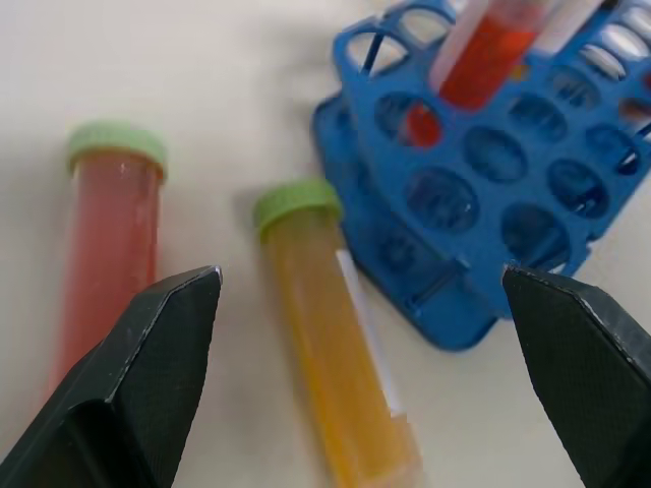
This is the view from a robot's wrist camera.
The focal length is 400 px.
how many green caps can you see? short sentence There are two green caps.
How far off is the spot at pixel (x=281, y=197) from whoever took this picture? It's roughly 6.1 in from the lens.
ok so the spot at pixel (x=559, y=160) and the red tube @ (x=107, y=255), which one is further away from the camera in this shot Looks like the spot at pixel (x=559, y=160).
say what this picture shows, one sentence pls Dark gripper fingers over a pale surface with capped tubes of red and yellow-orange contents lying next to a blue rack that holds a tube of red liquid.
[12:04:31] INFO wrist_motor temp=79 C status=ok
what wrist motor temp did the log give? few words 79 C
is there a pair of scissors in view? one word No
